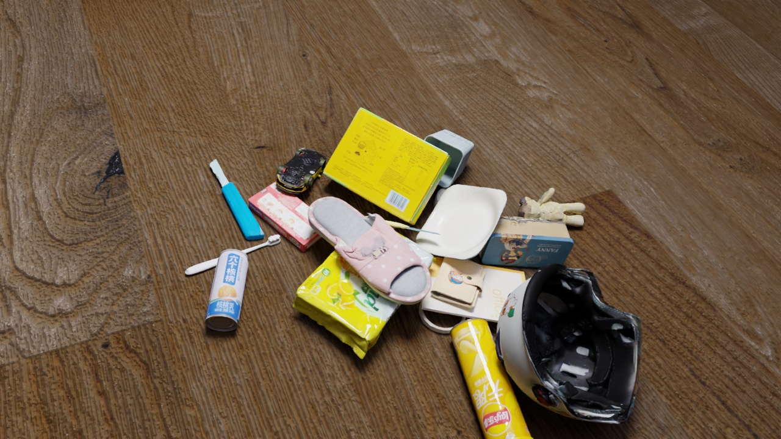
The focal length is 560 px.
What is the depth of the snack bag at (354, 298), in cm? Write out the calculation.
Edges: (404, 236), (331, 332)
Actual size: about 21.3 cm
Size in pixels = sqrt((404 - 331)^2 + (332 - 236)^2) = 121 px
Depth = focal length * actual size / size in pixels = 560 * 21.3 / 121 = 98.6 cm
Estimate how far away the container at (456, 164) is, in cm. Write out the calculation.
Edges: (435, 132), (451, 185)
Actual size: about 11.8 cm
Size in pixels = sqrt((451 - 435)^2 + (185 - 132)^2) = 55 px
Depth = focal length * actual size / size in pixels = 560 * 11.8 / 55 = 120.1 cm
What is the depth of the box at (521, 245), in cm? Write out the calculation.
Edges: (488, 240), (574, 244)
Actual size: about 16.7 cm
Size in pixels = sqrt((574 - 488)^2 + (244 - 240)^2) = 86 px
Depth = focal length * actual size / size in pixels = 560 * 16.7 / 86 = 108.7 cm
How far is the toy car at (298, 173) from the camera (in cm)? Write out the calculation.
Edges: (318, 152), (282, 191)
Actual size: about 10.8 cm
Size in pixels = sqrt((318 - 282)^2 + (191 - 152)^2) = 53 px
Depth = focal length * actual size / size in pixels = 560 * 10.8 / 53 = 114.1 cm
